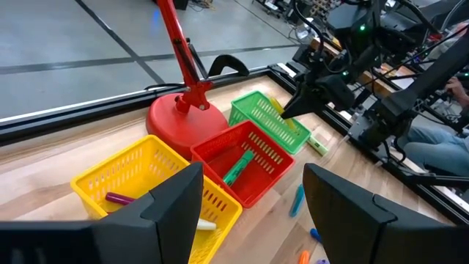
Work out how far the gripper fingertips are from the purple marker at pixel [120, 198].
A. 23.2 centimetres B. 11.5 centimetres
A

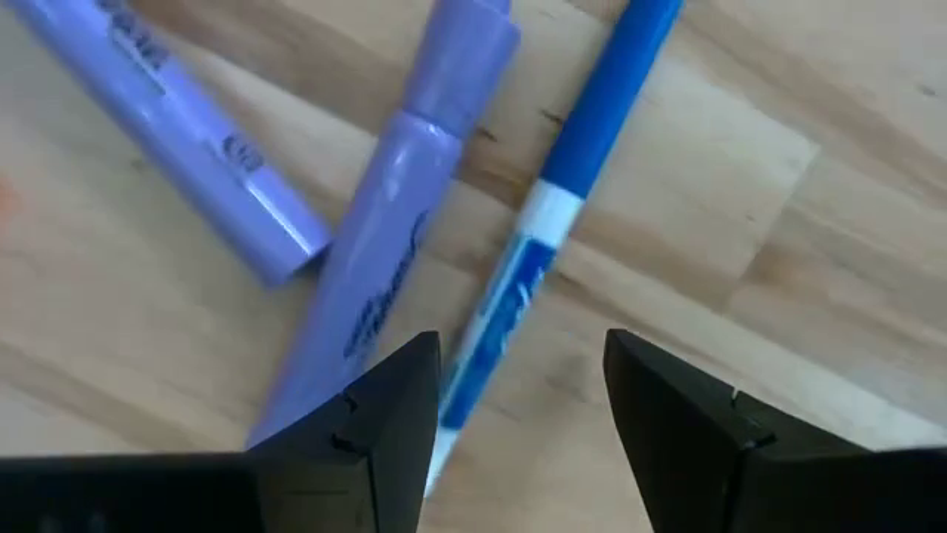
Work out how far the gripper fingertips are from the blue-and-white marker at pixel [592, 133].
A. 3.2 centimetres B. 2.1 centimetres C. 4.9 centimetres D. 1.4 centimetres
C

